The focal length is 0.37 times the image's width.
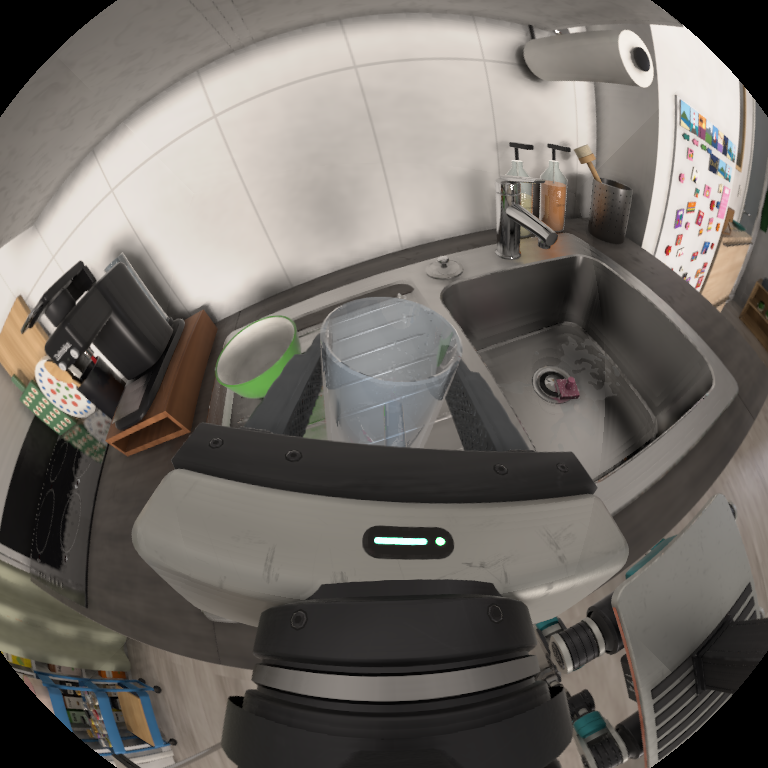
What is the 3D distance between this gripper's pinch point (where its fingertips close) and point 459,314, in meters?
0.324

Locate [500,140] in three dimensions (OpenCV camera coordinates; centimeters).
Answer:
(24.0, -50.1, 39.0)

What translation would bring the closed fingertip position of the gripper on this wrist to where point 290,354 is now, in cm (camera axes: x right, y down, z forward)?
(-11.6, -1.4, 12.5)

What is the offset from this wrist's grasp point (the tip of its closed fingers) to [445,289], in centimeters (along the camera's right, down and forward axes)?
(9.9, -13.1, 22.5)

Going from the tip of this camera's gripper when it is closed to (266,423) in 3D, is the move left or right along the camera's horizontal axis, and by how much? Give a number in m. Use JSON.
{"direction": "left", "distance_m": 0.045}

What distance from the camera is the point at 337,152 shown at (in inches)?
14.82

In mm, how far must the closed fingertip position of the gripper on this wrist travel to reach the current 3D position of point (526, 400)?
366

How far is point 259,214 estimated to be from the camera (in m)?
0.426

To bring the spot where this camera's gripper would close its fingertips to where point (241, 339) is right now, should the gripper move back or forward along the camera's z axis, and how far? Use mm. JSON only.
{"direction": "forward", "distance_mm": 182}

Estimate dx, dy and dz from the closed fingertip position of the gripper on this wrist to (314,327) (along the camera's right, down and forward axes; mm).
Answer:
(-116, -71, 244)

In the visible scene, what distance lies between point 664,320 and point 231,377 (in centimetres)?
70.4

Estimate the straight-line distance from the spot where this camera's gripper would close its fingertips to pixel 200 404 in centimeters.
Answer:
36.6

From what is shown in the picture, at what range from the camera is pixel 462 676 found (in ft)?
0.075

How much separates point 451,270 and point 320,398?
0.305m

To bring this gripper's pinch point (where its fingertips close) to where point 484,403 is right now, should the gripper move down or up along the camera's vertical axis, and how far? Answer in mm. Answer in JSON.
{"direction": "down", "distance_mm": 32}

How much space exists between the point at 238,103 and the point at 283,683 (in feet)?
1.988

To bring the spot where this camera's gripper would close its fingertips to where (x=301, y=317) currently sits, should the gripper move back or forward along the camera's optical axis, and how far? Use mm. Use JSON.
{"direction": "forward", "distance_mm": 267}

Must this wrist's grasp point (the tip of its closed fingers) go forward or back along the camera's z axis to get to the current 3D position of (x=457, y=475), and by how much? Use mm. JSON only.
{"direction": "back", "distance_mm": 135}

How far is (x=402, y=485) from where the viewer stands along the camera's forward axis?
67 mm

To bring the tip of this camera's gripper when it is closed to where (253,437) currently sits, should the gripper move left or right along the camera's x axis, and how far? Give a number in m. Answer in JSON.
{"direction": "left", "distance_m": 0.039}
